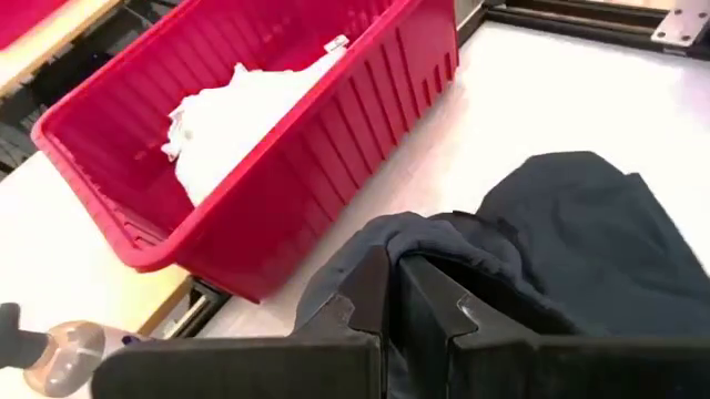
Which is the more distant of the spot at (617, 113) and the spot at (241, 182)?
The spot at (617, 113)

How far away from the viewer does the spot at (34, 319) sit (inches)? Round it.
26 in

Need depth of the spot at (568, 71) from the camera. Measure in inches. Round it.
23 in

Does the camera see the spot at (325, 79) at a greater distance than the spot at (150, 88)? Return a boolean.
False

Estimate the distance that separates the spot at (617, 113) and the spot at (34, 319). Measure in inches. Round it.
41 in

